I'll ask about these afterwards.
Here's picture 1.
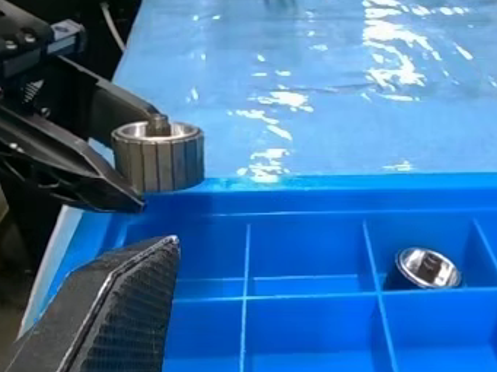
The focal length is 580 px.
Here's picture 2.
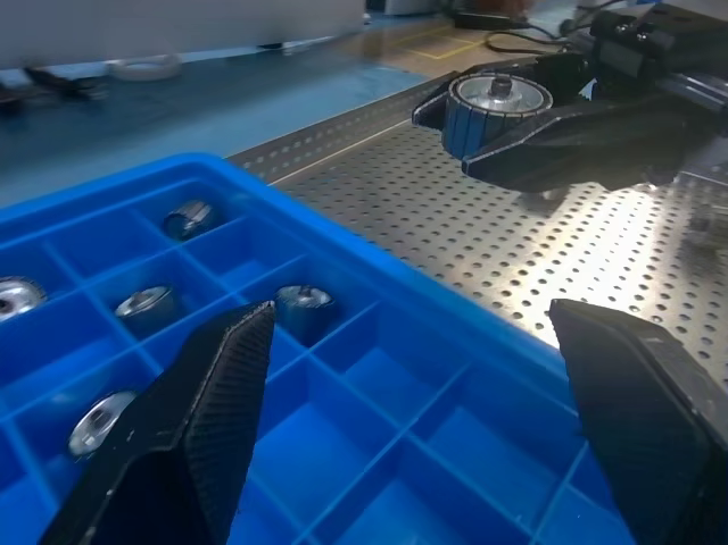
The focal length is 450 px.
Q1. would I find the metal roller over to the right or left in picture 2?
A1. right

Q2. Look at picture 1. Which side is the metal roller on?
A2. left

